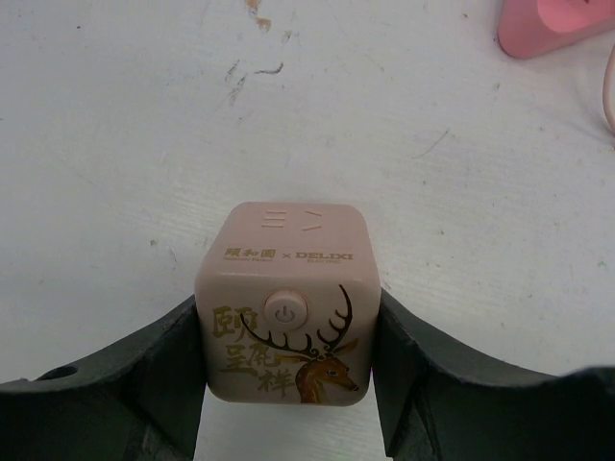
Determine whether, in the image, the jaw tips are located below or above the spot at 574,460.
Above.
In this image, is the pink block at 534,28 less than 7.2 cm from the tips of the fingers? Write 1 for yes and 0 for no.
0
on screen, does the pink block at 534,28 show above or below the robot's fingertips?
Above.
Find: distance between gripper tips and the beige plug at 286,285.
0.045 m.
